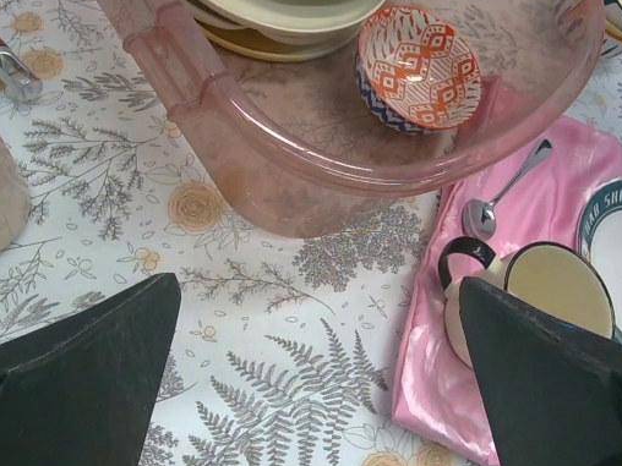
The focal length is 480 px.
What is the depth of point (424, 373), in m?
0.34
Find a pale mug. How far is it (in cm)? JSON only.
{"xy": [545, 274], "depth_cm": 33.1}
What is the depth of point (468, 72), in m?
0.42
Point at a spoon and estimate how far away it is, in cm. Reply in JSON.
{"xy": [480, 224], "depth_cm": 40.7}
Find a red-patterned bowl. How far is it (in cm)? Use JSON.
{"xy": [420, 66], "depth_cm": 44.4}
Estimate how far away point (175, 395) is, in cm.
30.9
